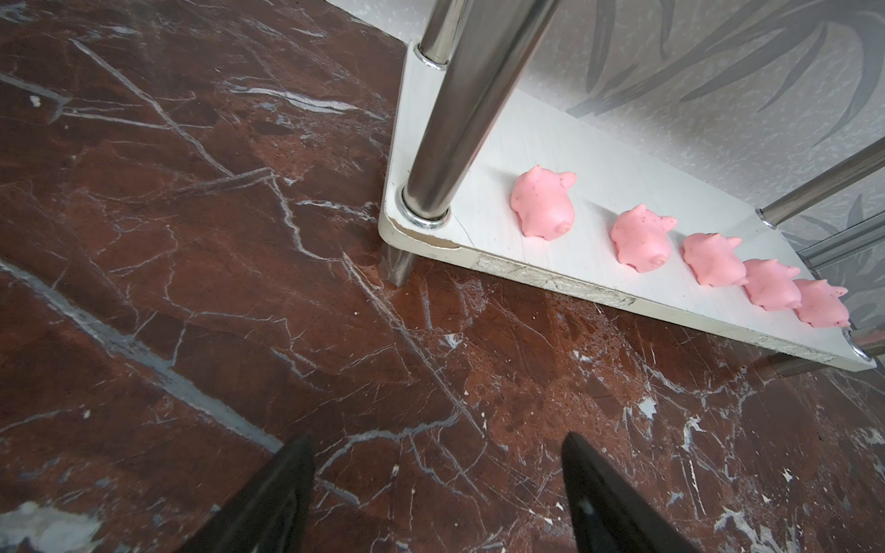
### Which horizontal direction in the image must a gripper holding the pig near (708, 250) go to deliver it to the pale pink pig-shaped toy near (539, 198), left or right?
Left.

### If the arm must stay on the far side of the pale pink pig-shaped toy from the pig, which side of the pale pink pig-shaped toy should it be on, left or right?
Left.

